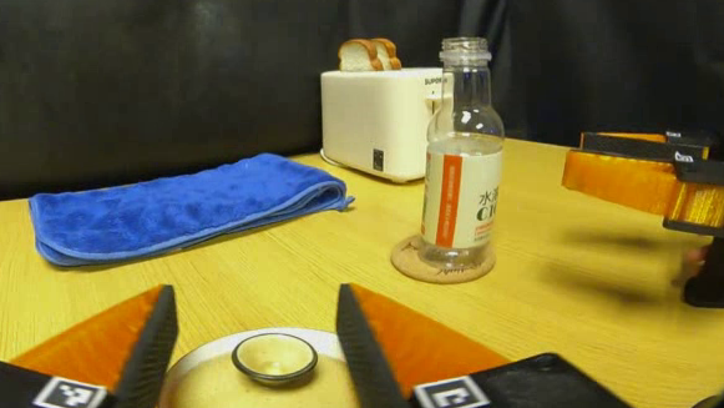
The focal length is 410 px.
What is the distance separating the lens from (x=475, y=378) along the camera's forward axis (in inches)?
3.49

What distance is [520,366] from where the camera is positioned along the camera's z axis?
9.2 centimetres

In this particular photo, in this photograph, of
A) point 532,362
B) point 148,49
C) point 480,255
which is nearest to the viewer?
point 532,362

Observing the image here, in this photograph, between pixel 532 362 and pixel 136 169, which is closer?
pixel 532 362

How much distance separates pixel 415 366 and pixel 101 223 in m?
0.365

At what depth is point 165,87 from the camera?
0.479 m

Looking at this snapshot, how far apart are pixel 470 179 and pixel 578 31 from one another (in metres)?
0.779

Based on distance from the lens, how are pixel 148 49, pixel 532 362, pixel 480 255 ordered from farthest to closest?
pixel 148 49, pixel 480 255, pixel 532 362

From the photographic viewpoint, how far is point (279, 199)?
43.1 cm

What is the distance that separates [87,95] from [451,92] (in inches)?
17.75

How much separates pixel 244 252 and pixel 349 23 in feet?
1.590

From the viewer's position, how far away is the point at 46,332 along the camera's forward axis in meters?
0.200

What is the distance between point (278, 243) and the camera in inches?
15.01

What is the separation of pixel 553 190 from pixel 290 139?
1.405 ft

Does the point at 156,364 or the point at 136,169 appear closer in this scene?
the point at 156,364

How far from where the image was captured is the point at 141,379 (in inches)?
3.43

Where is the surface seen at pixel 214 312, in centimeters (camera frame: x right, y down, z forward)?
(-9.9, 9.3, 26.6)

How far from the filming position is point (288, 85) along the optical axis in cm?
60.1

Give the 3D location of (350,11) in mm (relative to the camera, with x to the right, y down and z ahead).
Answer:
(-5, -367, 610)

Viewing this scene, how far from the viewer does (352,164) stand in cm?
62.1

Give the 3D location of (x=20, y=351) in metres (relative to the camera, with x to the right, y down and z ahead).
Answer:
(-0.202, 0.128, 0.174)

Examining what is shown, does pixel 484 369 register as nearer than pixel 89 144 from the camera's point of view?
Yes

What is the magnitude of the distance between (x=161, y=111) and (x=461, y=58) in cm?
41.9
